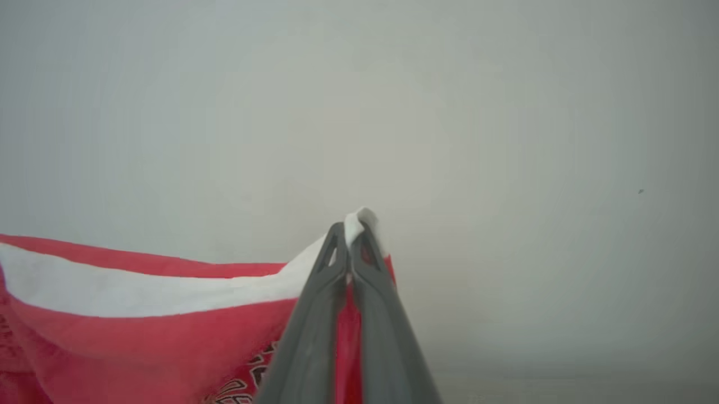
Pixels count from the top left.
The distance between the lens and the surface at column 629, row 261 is 37 cm.
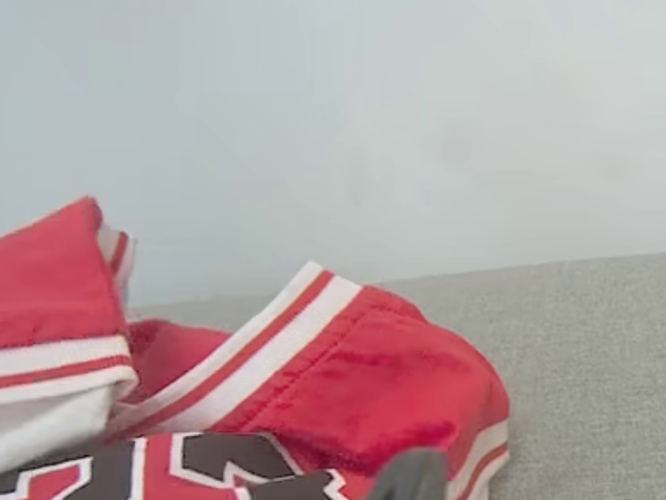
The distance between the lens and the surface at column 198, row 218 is 66 cm.
